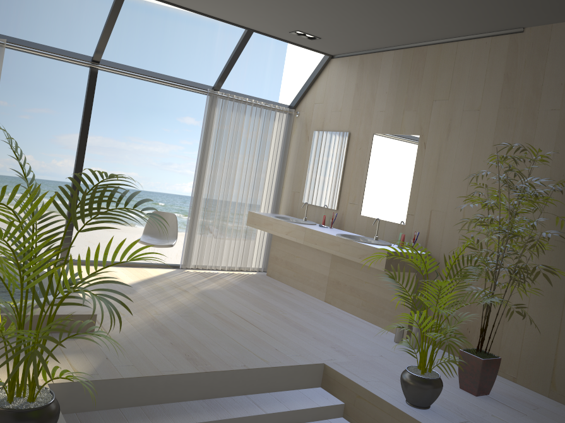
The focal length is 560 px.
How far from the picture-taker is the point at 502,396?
12.8 feet

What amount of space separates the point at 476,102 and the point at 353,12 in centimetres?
132

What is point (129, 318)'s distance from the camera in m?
4.34

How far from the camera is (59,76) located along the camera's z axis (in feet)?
49.3

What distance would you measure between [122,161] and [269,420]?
13575 mm

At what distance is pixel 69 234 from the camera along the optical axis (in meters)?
5.85

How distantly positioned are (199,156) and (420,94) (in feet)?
8.41

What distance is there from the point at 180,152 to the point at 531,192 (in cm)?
1372

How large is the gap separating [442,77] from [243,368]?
10.4 feet

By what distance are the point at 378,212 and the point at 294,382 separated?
7.49 ft

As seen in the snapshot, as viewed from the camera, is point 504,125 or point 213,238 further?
point 213,238

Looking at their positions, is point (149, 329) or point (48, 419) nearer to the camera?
point (48, 419)

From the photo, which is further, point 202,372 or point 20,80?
point 20,80

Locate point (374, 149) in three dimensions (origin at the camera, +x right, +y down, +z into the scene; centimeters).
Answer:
(95, -65, 577)

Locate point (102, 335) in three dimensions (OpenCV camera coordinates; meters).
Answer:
(-0.74, 0.51, 2.35)

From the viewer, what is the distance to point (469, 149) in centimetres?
476

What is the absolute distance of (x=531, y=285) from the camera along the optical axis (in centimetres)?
418

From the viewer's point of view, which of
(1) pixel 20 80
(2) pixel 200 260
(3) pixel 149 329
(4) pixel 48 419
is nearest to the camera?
(4) pixel 48 419

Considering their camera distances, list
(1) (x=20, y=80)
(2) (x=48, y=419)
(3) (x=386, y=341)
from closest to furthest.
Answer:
(2) (x=48, y=419), (3) (x=386, y=341), (1) (x=20, y=80)

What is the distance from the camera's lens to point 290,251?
6.62m

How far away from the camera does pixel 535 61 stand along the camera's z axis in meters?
4.30

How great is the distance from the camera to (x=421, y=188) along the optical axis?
518cm

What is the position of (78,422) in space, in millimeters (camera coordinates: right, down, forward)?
(-1058, 1096, 2991)
